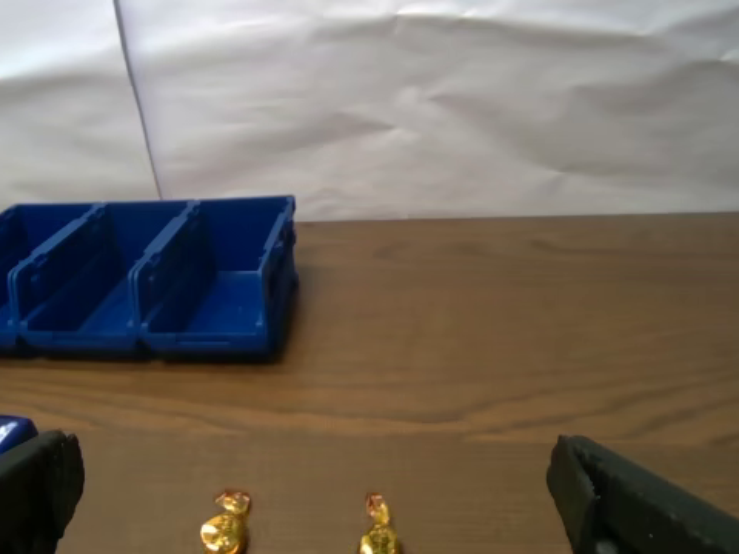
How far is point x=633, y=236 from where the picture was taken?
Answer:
56 cm
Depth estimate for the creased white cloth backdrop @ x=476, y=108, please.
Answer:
55 cm
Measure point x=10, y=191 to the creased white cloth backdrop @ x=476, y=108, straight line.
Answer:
59 cm
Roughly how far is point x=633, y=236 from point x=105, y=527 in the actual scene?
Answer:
55 cm
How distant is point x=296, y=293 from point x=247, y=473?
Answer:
21 cm
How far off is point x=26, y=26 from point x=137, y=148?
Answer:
17 cm
